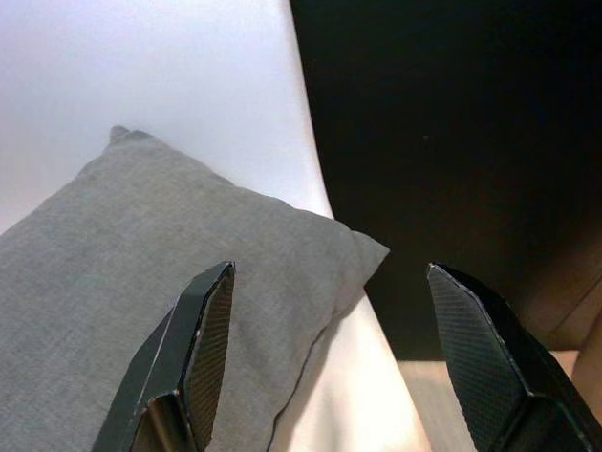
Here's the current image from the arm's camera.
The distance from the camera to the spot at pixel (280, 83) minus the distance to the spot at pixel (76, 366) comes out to 15cm.
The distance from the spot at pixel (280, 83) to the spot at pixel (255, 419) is 27cm.
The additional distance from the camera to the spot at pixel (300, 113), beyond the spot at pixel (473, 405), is 28cm.
